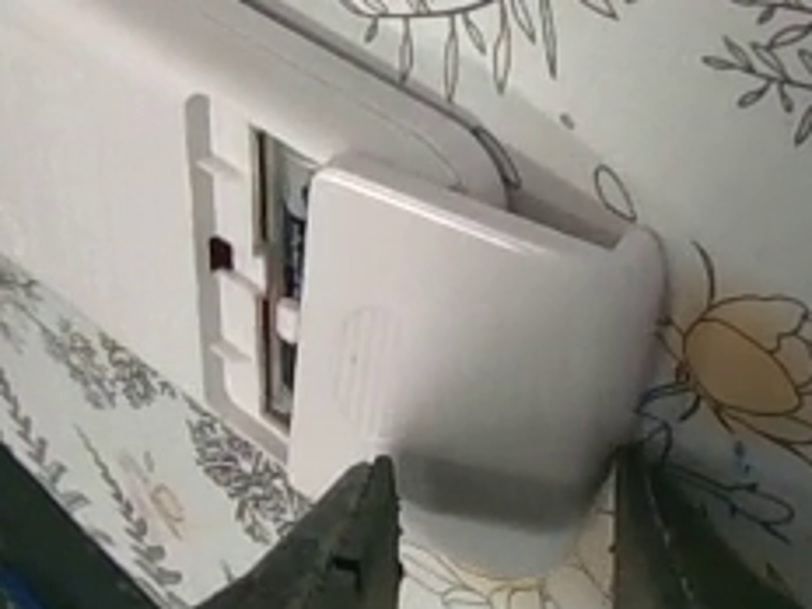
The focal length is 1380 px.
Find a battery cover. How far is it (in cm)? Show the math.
Pixel: (467, 351)
Opposite edges: (298, 336), (636, 416)
Size in pixels = √((636 - 298)² + (416 - 336)²) = 347 px
Physical size ≈ 3.8 cm
Depth = focal length · physical size / size in pixels = 1380 · 3.8 / 347 = 15.1 cm
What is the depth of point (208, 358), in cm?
17.1
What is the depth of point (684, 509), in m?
0.126
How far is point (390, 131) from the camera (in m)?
0.140
